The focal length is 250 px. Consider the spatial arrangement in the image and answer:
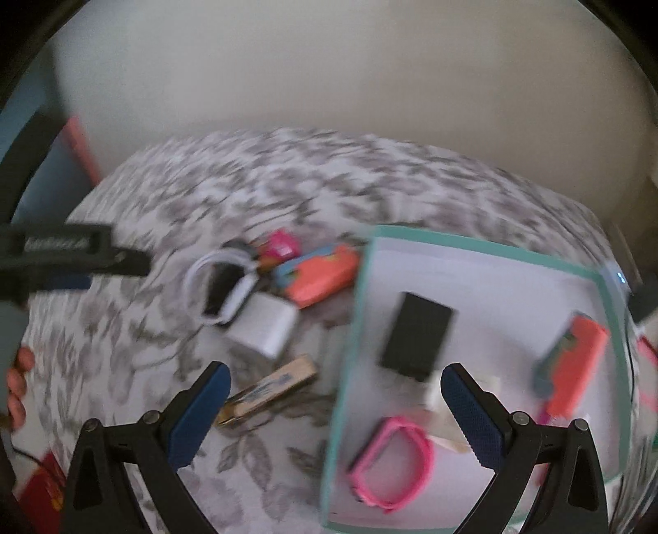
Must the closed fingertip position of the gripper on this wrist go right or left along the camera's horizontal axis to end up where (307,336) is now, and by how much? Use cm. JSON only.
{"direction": "left", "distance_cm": 2.1}

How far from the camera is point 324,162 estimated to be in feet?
1.12

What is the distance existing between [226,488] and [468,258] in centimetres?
28.3

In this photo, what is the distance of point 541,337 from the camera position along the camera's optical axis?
0.17 m

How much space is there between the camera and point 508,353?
16.9cm

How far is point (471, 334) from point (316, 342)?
0.413ft

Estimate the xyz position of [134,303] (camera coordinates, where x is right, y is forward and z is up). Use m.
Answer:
(-0.226, 0.222, -0.016)

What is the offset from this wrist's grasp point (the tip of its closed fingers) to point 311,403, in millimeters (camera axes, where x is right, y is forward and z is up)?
(-17, 37, -44)

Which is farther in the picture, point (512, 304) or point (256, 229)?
point (256, 229)

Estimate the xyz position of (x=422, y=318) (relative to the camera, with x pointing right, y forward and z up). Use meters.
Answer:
(0.060, 0.162, -0.019)

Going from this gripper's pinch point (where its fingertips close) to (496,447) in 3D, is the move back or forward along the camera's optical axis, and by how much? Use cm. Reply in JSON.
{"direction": "back", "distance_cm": 7.3}

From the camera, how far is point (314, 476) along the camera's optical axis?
136mm

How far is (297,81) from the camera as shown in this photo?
376mm

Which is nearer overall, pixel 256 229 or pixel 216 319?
pixel 216 319

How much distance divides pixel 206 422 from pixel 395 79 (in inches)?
20.16

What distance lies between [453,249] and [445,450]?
0.17m

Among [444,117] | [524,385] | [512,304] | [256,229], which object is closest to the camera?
[524,385]

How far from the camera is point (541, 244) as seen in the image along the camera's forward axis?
0.23m

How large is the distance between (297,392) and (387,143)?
0.39m

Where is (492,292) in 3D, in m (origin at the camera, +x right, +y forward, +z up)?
(0.147, 0.201, -0.003)

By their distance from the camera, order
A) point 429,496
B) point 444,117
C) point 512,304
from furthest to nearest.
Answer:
point 444,117 > point 512,304 > point 429,496

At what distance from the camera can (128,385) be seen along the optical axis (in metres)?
0.17

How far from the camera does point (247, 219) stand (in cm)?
27.9

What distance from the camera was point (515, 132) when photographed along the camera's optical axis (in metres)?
0.30

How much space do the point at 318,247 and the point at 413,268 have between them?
0.306 feet

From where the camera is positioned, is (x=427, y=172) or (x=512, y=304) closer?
(x=512, y=304)

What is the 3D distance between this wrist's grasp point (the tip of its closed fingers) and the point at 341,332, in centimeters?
6.6
